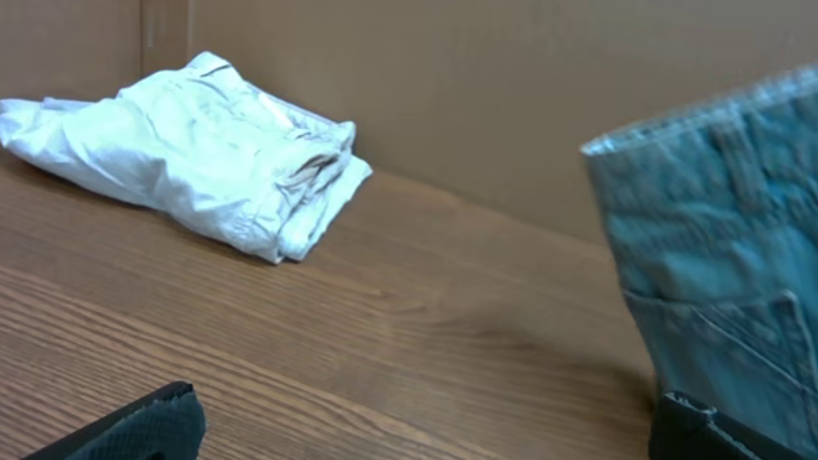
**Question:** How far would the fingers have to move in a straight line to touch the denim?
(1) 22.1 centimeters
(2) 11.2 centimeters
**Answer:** (1) 22.1 centimeters

